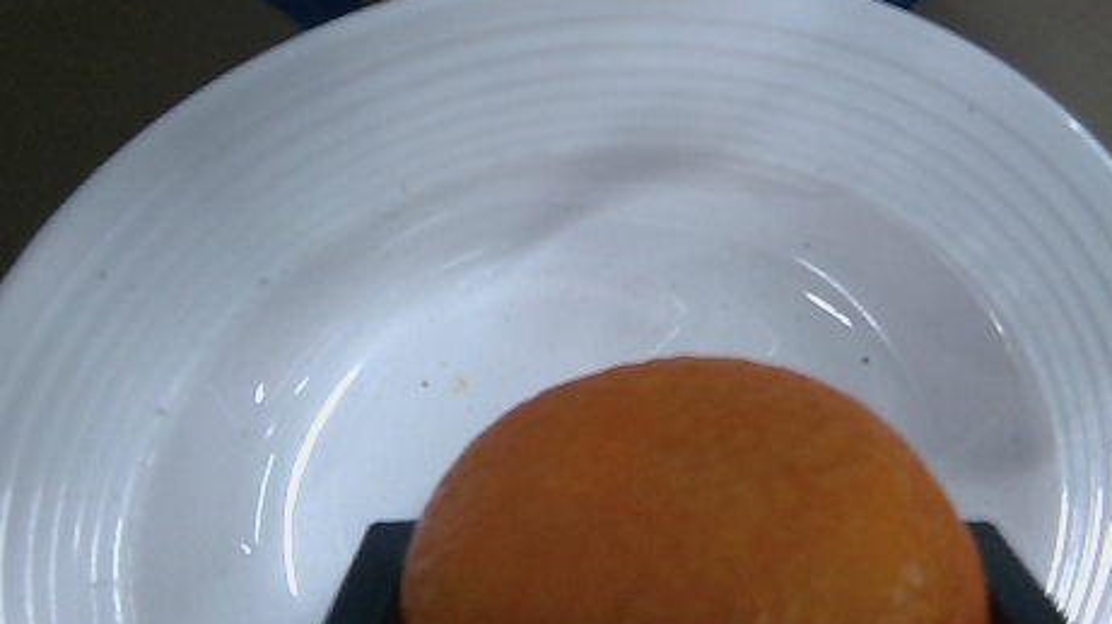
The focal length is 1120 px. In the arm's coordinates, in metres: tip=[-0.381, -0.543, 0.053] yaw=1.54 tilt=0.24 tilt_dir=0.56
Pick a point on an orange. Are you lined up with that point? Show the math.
Orange: pixel (688, 552)
Spot straight below the gripper: (609, 380)
Offset right in the picture ≈ -0.004 m
Offset up in the picture ≈ 0.023 m (measured parallel to the ground, though from here the point appears below the landing spot)
Picture right, in the arm's axes = (cos(yaw), sin(yaw)) = (cos(1.54), sin(1.54)) = (0.031, 1.000)
Picture up, in the arm's axes = (-sin(yaw), cos(yaw)) = (-1.000, 0.031)
Move = offset right × picture right + offset up × picture up = -0.004 × (0.031, 1.000) + 0.023 × (-1.000, 0.031) = (-0.023, -0.003) m
Goal = tip + move = (-0.381, -0.543) + (-0.023, -0.003) = (-0.404, -0.546) m
Distance to move = √((-0.023)² + (-0.003)²) = 0.023 m
Lined up (within 0.02 m)? 0.023 ≥ 0.02, so no
